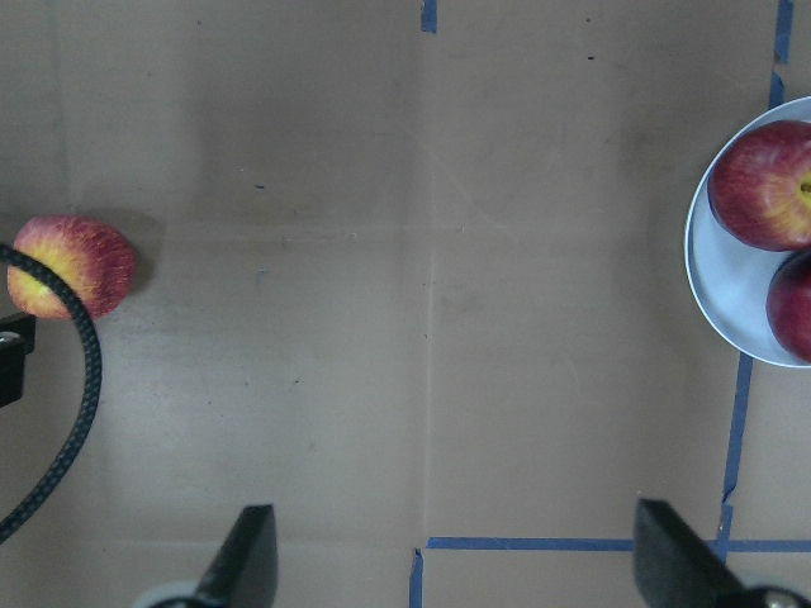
How much should the claw move across and up or down to aim at the plate near column 730, row 272? (Unit: inches)

The move is 8.4 inches right and 2.2 inches up.

State the lateral offset of the apple near column 758, row 189 with respect to the gripper tips. (Unit: inches)

7.5 inches right, more or less.

Give the up/down error between the gripper's forward axis and the apple near column 758, row 189, measured in the wrist camera view. (Unit: inches)

Go 4.3 inches up.

20 inches forward along the gripper axis — would that still leave it short of the plate near column 730, row 272?

nope

How far must the jaws travel forward to reach the level of the apple near column 758, row 189? (Unit: inches)

7.5 inches in the pointing direction.

